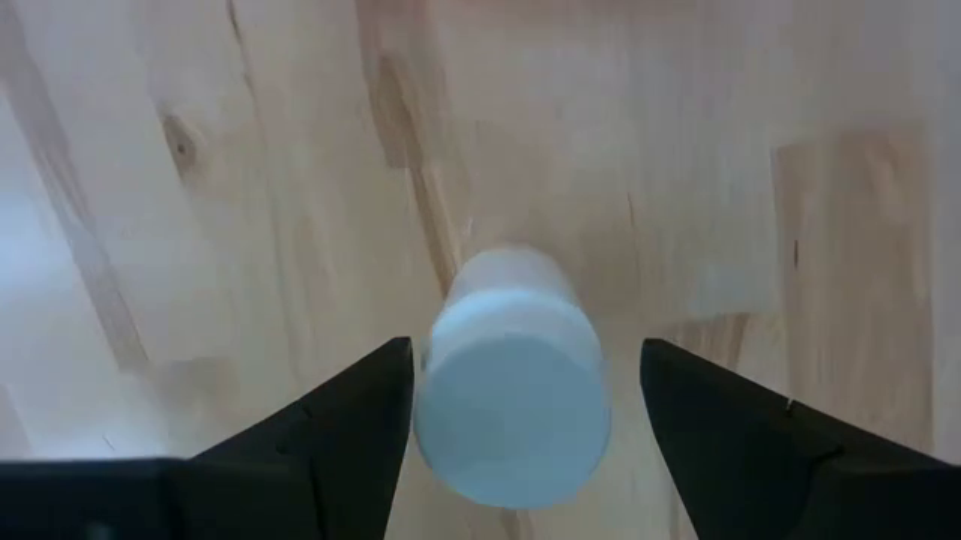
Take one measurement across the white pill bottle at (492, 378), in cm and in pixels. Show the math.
Real size ≈ 3.2 cm
Edge pixels: (422, 378), (605, 378)
Size in the image = 605 − 422 = 183 px
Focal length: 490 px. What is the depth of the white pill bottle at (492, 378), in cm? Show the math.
Depth = focal length × real size / size in the image = 490 × 3.2 / 183 = 8.6 cm
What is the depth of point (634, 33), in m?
0.135
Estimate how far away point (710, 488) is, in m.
0.079
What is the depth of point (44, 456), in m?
0.176
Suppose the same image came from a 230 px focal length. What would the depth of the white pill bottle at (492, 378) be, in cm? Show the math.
Depth = focal length × real size / size in the image = 230 × 3.2 / 183 = 4.0 cm
